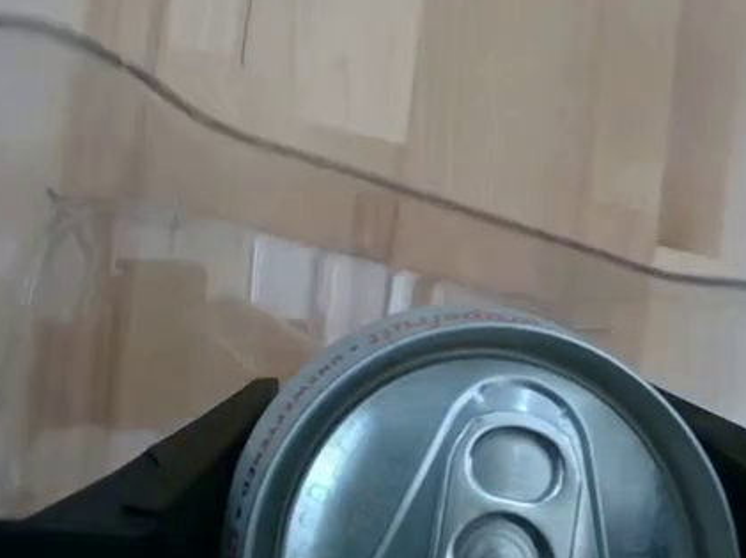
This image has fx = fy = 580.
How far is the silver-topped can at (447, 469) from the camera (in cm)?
7.0
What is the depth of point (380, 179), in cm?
24.1
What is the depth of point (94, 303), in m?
0.200
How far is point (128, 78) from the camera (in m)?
0.204
